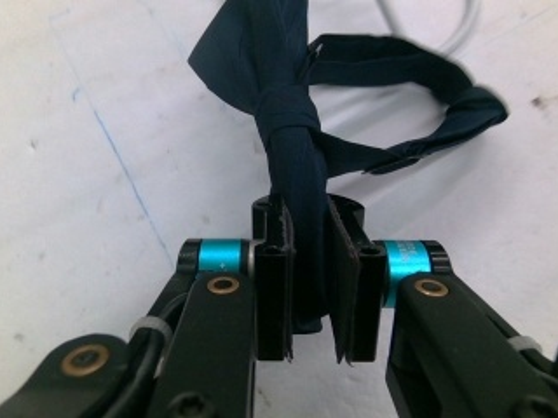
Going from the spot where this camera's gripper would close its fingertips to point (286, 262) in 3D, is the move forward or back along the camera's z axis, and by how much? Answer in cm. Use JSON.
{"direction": "back", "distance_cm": 3.8}

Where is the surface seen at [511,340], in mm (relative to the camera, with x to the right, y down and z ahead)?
(37, 21, 61)

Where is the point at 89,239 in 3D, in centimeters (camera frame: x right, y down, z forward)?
(-7.7, 1.3, 15.2)

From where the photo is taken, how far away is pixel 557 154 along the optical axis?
0.157m

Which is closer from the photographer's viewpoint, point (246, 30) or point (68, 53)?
point (246, 30)

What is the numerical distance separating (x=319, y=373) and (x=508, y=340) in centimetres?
7.5

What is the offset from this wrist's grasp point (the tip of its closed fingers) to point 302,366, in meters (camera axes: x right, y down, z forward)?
(0.001, 0.045, 0.013)

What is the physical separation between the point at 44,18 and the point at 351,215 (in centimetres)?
23.2

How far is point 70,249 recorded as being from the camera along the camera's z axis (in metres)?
0.151

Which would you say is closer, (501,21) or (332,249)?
(332,249)

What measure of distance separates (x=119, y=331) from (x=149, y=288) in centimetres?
1.8

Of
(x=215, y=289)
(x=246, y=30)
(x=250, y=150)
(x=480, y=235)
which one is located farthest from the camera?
(x=250, y=150)

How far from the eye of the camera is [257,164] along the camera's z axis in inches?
6.43

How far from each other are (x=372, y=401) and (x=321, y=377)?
17 millimetres

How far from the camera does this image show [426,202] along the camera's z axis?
151 millimetres

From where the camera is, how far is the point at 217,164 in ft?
0.540

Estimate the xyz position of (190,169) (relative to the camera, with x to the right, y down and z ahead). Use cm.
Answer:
(-3.8, -1.7, 16.4)

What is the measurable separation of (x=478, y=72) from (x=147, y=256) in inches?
6.71

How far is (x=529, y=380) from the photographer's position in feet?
0.161

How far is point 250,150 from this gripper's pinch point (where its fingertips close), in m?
0.066

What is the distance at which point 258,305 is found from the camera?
7.8cm

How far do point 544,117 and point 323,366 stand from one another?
141 millimetres

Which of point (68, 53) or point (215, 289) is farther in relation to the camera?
point (68, 53)

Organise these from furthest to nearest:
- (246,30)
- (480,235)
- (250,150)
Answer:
(250,150) → (480,235) → (246,30)

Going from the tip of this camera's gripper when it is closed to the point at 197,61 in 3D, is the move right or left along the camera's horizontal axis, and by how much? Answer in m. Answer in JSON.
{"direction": "left", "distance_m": 0.031}

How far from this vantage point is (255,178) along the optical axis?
0.160 meters

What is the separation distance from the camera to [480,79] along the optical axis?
6.97 inches
